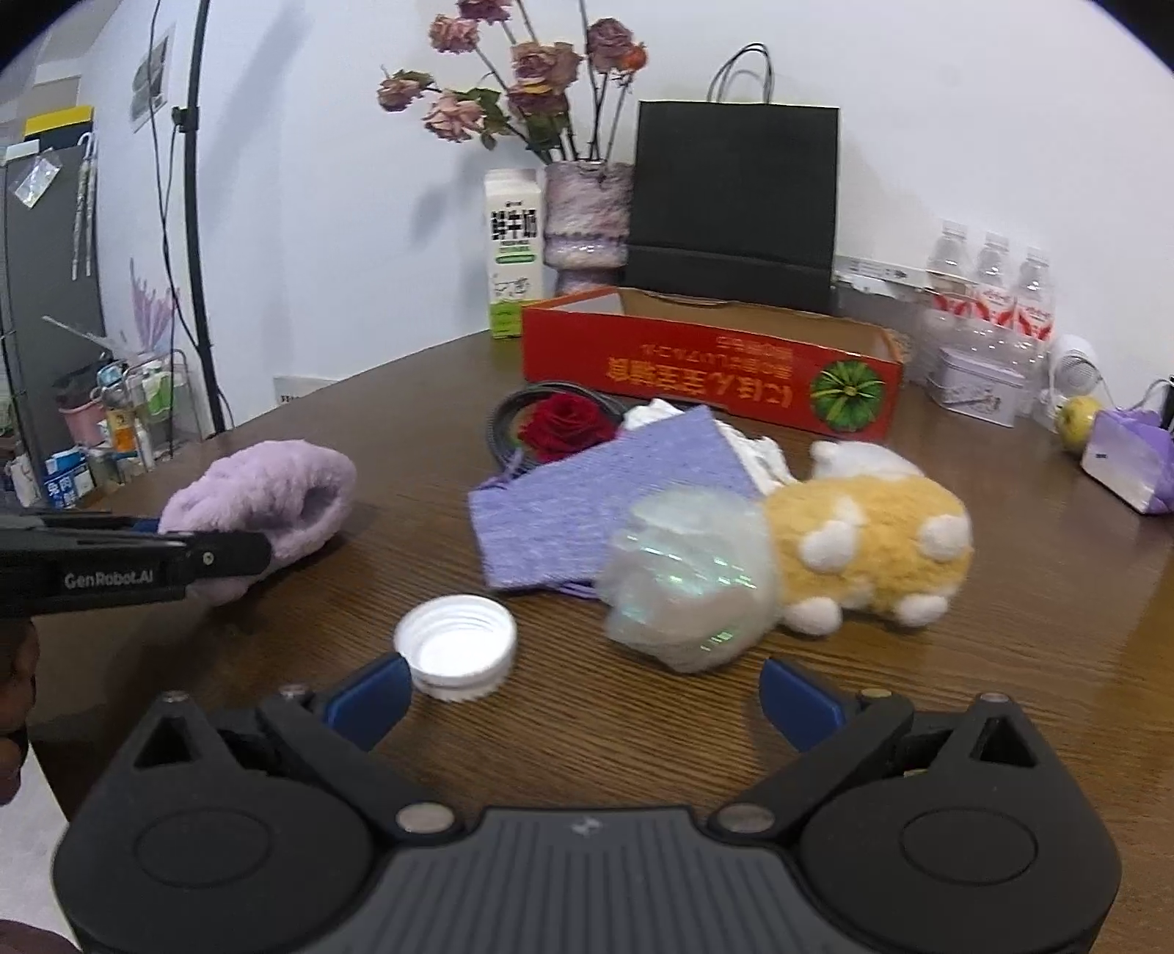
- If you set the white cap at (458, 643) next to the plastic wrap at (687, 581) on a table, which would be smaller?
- The white cap
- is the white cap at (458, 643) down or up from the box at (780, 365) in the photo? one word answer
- Down
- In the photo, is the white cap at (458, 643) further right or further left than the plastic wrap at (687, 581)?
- Left
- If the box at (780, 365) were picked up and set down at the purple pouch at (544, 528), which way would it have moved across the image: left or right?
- Left
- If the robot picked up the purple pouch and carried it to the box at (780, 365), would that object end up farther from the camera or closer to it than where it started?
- Farther
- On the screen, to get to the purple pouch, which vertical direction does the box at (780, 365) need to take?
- Down
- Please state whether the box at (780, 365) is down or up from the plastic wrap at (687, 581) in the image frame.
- Up
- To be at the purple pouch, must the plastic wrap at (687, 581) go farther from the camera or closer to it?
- Farther
